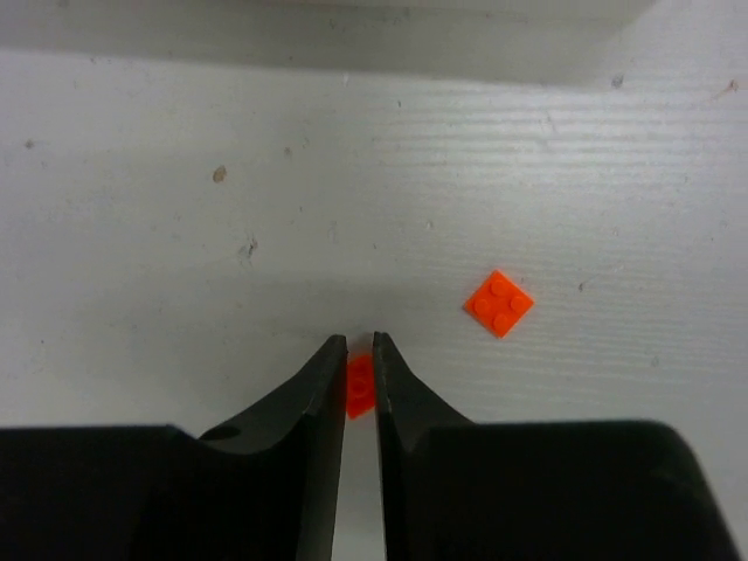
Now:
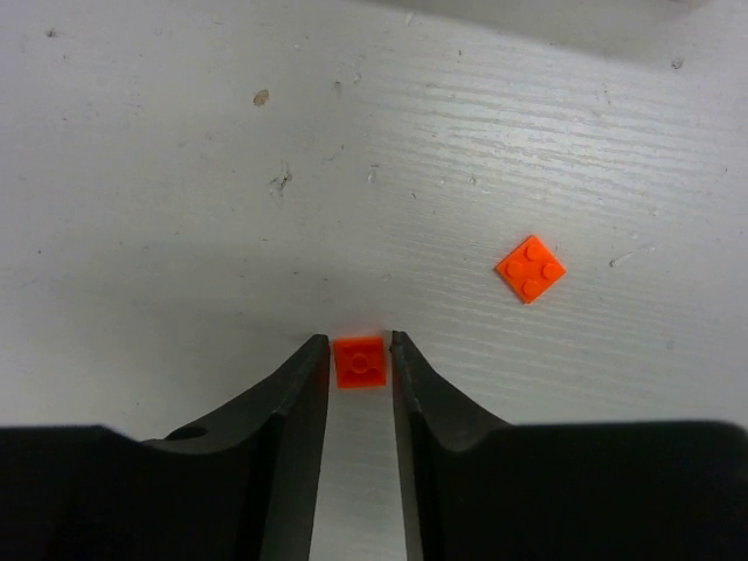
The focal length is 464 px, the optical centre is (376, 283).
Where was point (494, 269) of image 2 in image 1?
[463, 308]
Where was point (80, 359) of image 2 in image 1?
hidden
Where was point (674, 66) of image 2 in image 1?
[615, 84]
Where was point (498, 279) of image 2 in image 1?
[468, 318]
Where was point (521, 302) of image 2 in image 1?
[494, 337]
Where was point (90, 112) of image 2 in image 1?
[70, 209]
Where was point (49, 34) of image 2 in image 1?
[27, 145]
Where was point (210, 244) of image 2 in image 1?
[192, 316]
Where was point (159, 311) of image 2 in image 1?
[154, 383]
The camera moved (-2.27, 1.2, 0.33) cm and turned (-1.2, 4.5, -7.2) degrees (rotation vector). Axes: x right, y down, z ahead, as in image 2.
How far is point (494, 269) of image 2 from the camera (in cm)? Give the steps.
Same point in image 1: (463, 308)
Lens distortion: small
Without the rotation = (463, 308) rotated by (1.2, -4.5, 7.2) degrees = (423, 306)
Shift in x = 423 - 494 = -71 px
Pixels from centre = 423 - 376 = 47 px
Depth = (focal length * move right - pixels from centre * move ahead) / shift = (464 * (-2.27) - 47 * 0.33) / (-71) = (-1053.28 - 15.51) / (-71) = -1068.79 / (-71) = 15.1 cm
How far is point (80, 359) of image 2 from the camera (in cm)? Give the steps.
Same point in image 1: hidden, so can't triangulate
Depth ~ 15.7 cm
